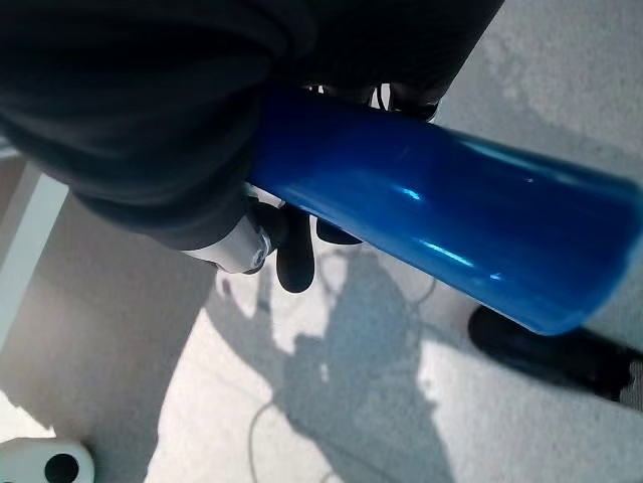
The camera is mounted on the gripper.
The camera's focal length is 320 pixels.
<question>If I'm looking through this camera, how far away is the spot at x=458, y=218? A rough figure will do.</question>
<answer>About 3 in from the camera.</answer>
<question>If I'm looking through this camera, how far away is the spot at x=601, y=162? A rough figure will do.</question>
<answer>About 14 in from the camera.</answer>
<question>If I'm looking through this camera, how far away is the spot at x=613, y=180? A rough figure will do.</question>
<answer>About 3 in from the camera.</answer>
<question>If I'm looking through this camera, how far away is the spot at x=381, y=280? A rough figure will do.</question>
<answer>About 15 in from the camera.</answer>
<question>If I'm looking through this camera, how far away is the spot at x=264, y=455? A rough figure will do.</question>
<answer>About 15 in from the camera.</answer>
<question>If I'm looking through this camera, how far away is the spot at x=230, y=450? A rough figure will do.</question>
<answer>About 16 in from the camera.</answer>
